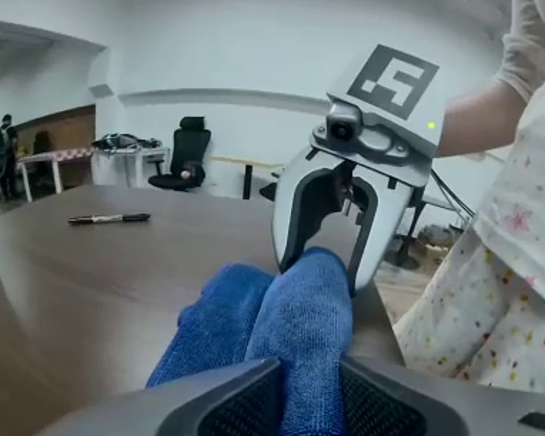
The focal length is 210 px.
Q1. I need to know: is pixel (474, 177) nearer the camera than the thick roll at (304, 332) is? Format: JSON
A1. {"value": false}

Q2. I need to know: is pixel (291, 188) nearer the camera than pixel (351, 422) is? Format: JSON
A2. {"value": false}

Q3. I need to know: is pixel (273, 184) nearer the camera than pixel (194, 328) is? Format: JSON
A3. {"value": false}

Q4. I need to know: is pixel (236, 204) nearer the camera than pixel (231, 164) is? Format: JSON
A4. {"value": true}

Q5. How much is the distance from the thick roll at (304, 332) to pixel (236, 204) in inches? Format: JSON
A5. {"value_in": 16.1}

